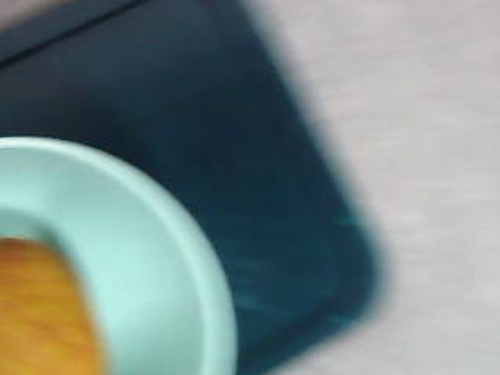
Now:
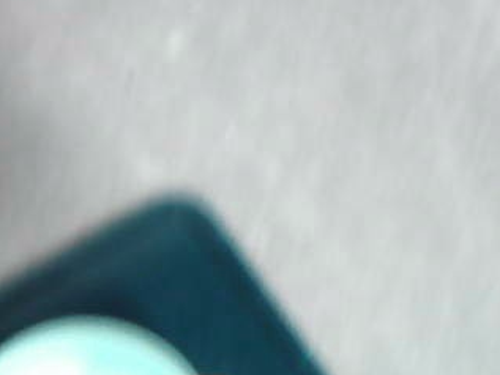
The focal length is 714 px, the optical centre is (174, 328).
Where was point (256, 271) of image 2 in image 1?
[298, 87]
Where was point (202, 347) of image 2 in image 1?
[209, 190]
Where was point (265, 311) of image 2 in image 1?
[305, 146]
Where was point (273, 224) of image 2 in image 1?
[331, 18]
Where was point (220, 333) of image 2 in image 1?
[236, 172]
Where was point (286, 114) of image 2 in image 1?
out of view
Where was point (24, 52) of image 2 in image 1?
out of view
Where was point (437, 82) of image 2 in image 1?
out of view
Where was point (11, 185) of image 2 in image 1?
out of view
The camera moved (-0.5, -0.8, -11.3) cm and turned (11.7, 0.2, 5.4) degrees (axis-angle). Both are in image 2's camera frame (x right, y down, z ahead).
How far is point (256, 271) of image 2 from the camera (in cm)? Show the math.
Same point in image 1: (298, 87)
Lens distortion: small
Without the rotation = (298, 87) rotated by (-11.7, -0.2, -5.4) degrees = (274, 231)
Shift in y = 231 - 271 = -40 px
Pixels from centre = 231 - 328 = -97 px
Depth = (focal length * move down - pixels from centre * move ahead) / shift = (714 * (-0.8) - (-97) * (-11.3)) / (-40) = (-571.2 - 1096.1) / (-40) = -1667.3 / (-40) = 41.7 cm
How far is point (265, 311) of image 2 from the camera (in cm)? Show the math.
Same point in image 1: (305, 146)
Lens distortion: small
Without the rotation = (305, 146) rotated by (-11.7, -0.2, -5.4) degrees = (288, 285)
Shift in y = 285 - 311 = -26 px
Pixels from centre = 285 - 328 = -43 px
Depth = (focal length * move down - pixels from centre * move ahead) / shift = (714 * (-0.8) - (-43) * (-11.3)) / (-26) = (-571.2 - 485.9) / (-26) = -1057.1 / (-26) = 40.7 cm
